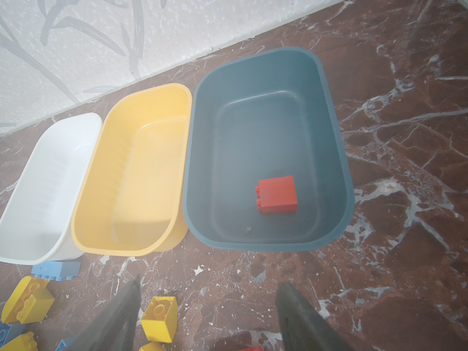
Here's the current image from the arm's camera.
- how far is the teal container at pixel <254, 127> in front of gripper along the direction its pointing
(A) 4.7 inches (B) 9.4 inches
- B
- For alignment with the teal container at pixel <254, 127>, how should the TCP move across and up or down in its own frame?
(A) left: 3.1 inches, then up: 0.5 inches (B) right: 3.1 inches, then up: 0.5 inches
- B
